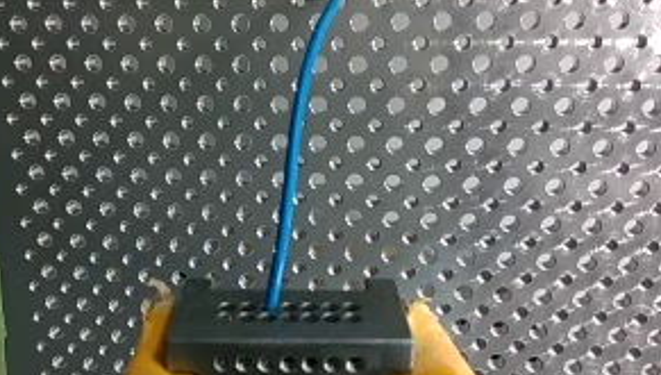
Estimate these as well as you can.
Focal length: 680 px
is point (469, 217) further away than 20 centimeters from cam
True or false?
Answer:
True
I need to know: is point (455, 203) over 20 centimeters from the camera? True or false?
Answer:
True
Now find how far the perforated table at (587, 226) is from point (287, 42). Reply in plain English.
Answer:
~18.0 centimeters
